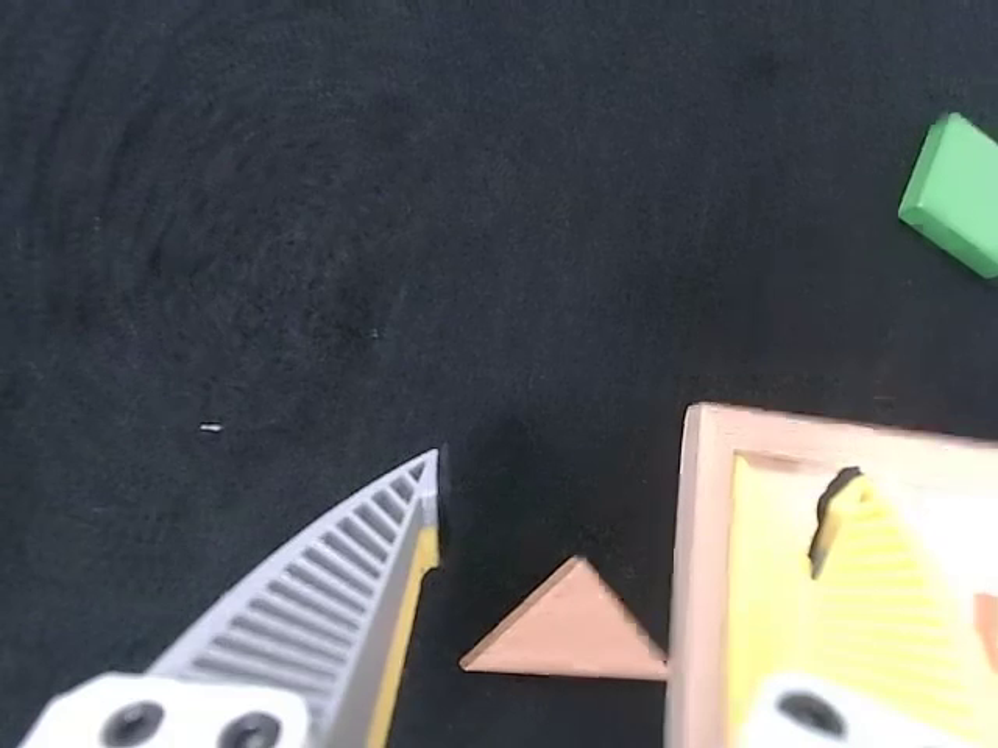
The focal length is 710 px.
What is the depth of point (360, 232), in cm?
16.7
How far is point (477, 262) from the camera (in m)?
0.172
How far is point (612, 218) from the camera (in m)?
0.182
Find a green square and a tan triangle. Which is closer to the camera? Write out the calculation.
Green square: at (951, 190), depth: about 20.0 cm
Tan triangle: at (569, 631), depth: about 16.0 cm
Comparison: 16.0 < 20.0
Closer: tan triangle
